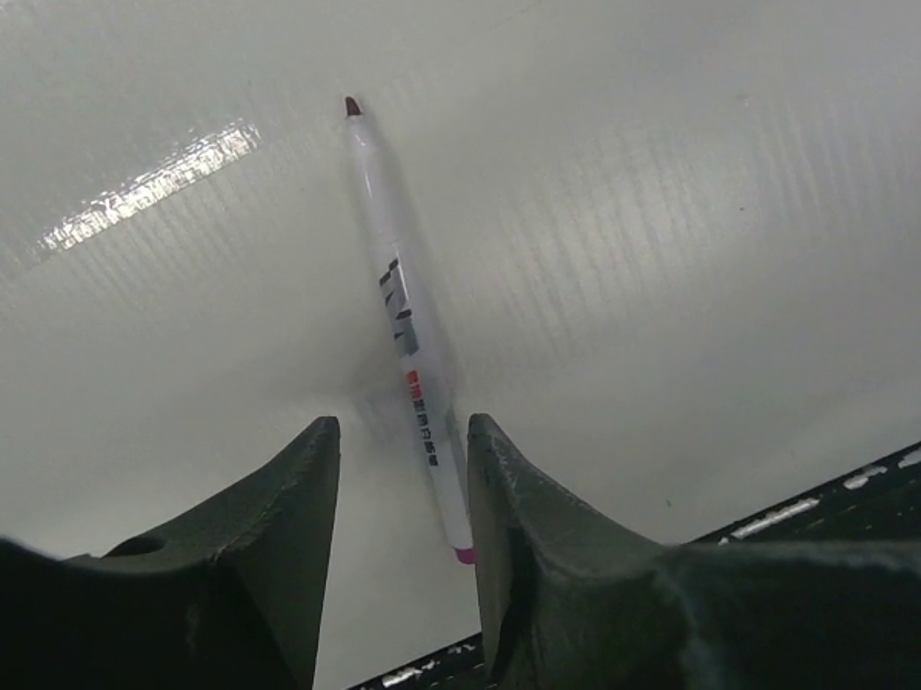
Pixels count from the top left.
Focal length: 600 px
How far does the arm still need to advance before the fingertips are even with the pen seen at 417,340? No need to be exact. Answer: 2 centimetres.
